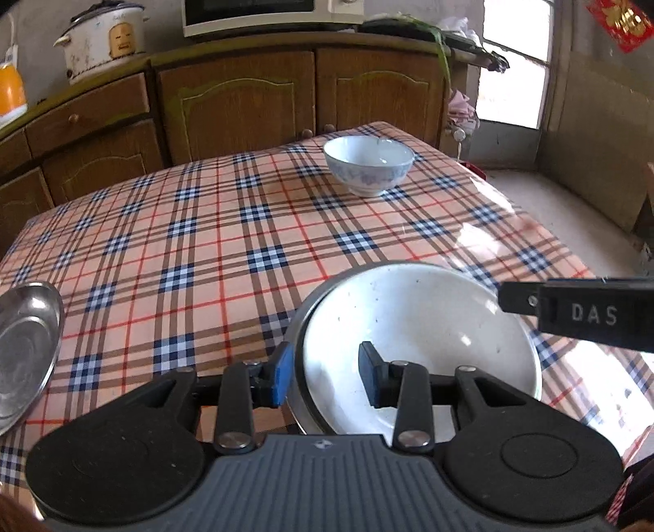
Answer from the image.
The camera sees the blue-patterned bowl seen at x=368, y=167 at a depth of 35 cm.
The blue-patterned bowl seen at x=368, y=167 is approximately 11 cm in width.
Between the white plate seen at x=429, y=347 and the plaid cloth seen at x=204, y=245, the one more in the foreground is the white plate.
